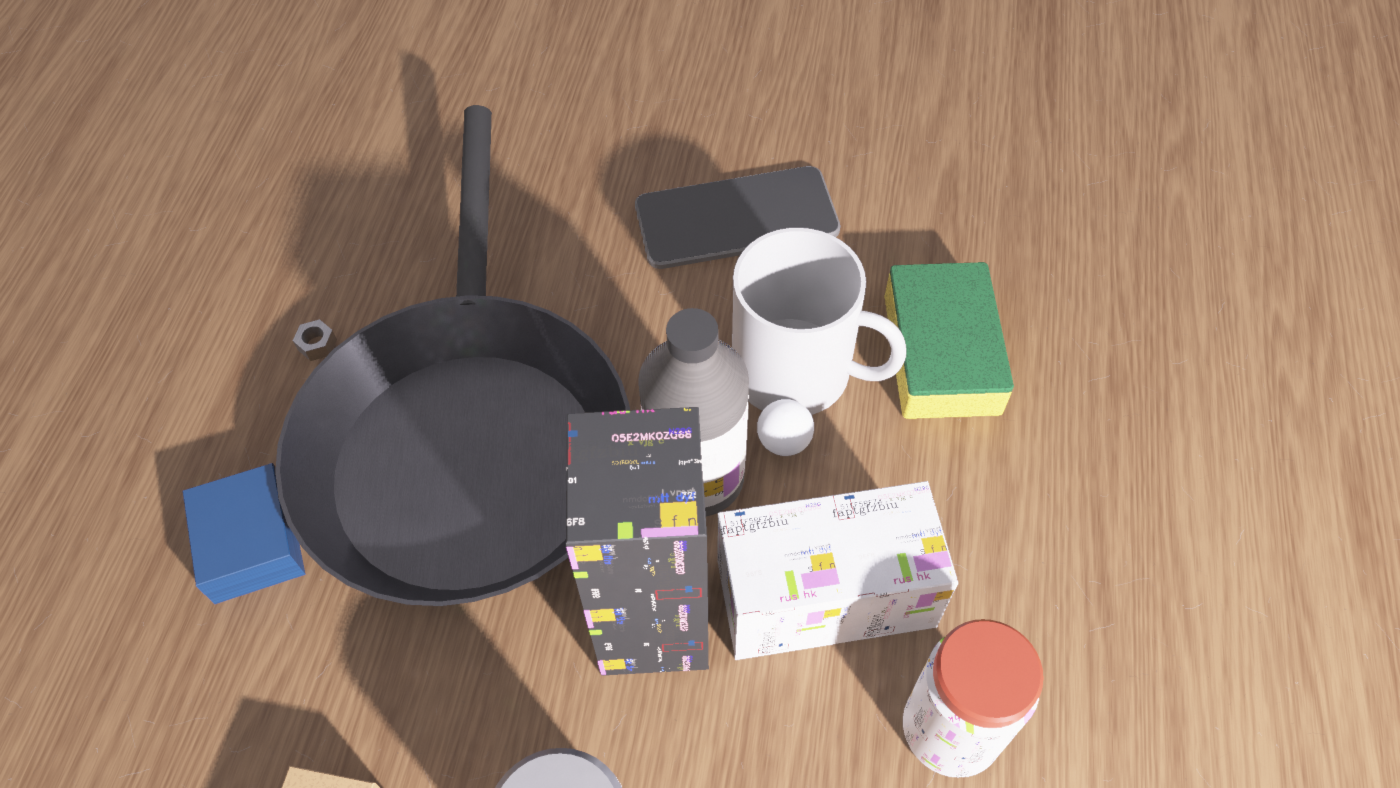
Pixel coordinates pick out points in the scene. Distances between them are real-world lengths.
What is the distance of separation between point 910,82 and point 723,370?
458 mm

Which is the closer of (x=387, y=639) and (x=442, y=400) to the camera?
(x=387, y=639)

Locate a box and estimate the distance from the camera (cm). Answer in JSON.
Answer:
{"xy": [833, 569], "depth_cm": 67.9}

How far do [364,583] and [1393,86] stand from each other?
95.1cm

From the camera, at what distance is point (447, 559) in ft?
2.508

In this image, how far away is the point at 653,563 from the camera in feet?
1.891

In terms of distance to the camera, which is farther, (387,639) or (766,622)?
(387,639)

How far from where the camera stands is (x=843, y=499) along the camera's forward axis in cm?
70.4

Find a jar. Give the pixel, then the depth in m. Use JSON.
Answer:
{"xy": [972, 697], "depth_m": 0.597}

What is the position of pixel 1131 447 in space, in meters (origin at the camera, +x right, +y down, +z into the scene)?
(0.308, 0.038, 0.808)

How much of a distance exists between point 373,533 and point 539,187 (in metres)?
0.329

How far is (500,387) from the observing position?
0.836 meters

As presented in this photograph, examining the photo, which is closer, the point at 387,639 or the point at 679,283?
the point at 387,639

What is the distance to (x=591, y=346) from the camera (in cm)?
80.6

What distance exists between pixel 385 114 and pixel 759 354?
442 mm

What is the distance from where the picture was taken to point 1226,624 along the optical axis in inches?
29.08

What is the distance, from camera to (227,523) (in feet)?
2.454

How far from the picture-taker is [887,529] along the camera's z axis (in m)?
0.693

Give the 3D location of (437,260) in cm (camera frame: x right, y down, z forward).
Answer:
(-21.0, -10.7, 90.4)
